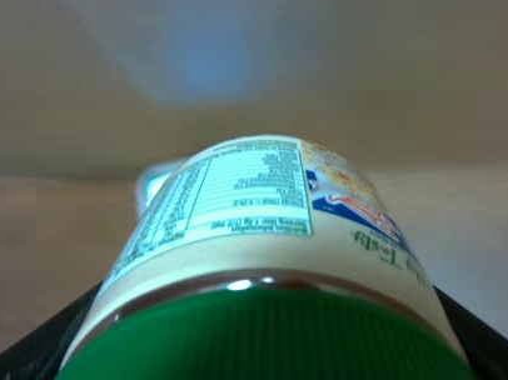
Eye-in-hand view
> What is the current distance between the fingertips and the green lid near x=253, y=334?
The green lid near x=253, y=334 sits 4.3 centimeters from the gripper's fingertips.
